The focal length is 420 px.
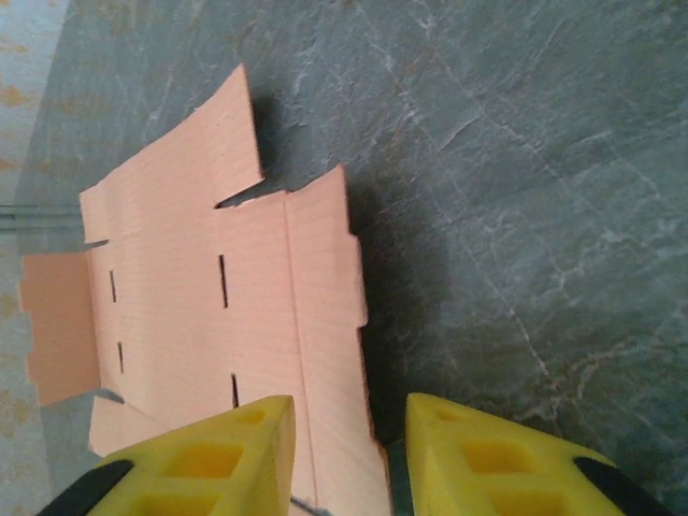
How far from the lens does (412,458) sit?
8.5 cm

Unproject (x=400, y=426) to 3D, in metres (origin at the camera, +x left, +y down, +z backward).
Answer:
(-0.013, 0.043, -0.105)

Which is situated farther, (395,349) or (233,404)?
(233,404)

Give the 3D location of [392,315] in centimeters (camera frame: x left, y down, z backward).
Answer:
(-1.1, 1.5, -10.4)

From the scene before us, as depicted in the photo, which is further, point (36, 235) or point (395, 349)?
point (36, 235)

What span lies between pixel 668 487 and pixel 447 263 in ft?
0.17

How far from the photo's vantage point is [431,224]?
3.69 inches

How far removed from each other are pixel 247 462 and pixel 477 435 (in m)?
0.04

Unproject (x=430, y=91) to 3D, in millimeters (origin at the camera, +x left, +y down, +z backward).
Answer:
(-18, -35, -91)

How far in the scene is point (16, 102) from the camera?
0.38 meters

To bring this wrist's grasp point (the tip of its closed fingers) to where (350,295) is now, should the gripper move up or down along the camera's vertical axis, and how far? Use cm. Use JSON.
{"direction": "up", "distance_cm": 2.5}

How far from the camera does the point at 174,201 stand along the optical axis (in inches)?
7.21

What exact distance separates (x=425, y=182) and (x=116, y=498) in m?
0.08

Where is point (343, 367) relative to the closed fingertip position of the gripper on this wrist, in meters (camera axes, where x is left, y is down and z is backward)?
(0.002, -0.006, -0.014)

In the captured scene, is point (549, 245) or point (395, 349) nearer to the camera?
point (549, 245)

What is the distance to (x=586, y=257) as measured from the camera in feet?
0.23

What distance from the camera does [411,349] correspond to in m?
0.10

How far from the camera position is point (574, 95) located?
71 millimetres

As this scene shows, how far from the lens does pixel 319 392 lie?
0.12 meters

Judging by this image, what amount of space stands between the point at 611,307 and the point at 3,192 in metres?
0.68

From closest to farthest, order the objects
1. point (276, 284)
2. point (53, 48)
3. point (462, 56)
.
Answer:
1. point (462, 56)
2. point (276, 284)
3. point (53, 48)

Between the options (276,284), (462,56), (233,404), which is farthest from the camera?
(233,404)

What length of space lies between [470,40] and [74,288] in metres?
0.30

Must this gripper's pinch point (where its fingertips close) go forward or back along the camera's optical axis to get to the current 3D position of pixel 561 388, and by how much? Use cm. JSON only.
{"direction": "back", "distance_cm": 1.7}

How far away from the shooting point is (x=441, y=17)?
8.8 centimetres

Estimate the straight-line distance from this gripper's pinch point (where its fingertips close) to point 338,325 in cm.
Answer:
2.2
